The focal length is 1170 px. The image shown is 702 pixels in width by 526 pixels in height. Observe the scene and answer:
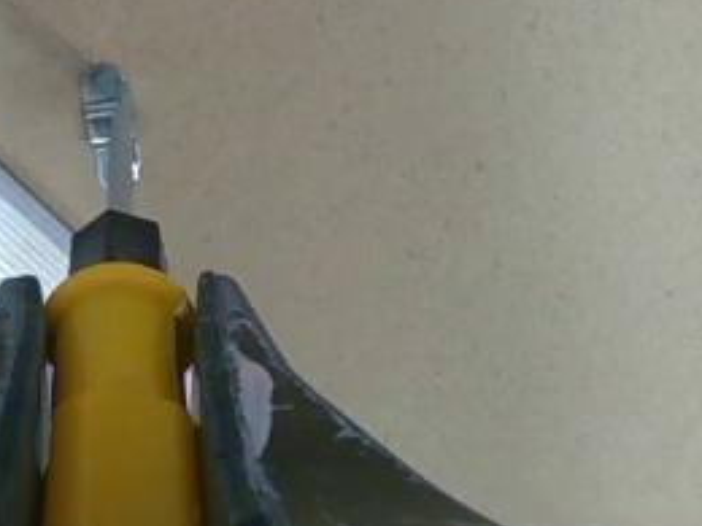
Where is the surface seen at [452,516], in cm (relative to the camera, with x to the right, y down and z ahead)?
(0.6, 1.7, 8.2)

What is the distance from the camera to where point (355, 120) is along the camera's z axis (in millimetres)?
203

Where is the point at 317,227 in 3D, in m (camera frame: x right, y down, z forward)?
(-0.007, -0.007, 0.211)

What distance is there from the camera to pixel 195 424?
10.0 centimetres

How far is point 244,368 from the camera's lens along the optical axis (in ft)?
0.360

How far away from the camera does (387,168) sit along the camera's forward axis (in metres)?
0.208

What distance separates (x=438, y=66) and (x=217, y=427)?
11.8 centimetres

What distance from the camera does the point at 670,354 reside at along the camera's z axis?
234 millimetres

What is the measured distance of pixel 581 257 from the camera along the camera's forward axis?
0.222 meters

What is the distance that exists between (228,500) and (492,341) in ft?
0.486

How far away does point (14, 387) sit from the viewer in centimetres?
10.2

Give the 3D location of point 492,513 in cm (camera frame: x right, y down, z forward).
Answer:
(2.6, 4.9, 24.4)

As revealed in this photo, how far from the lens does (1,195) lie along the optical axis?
18.8cm

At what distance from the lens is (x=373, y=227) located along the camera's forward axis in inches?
8.37
